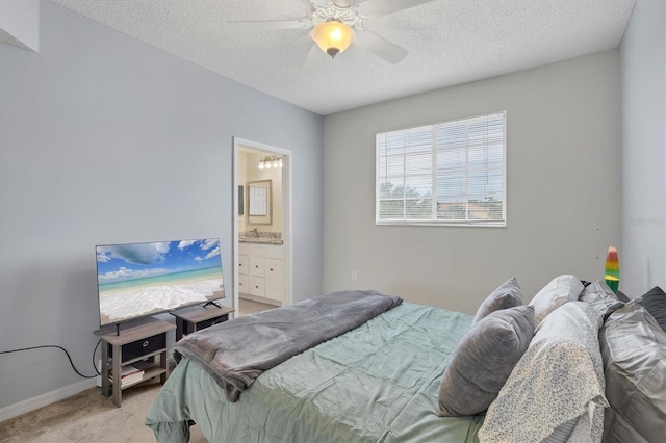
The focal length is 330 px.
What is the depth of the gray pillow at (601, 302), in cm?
161.8
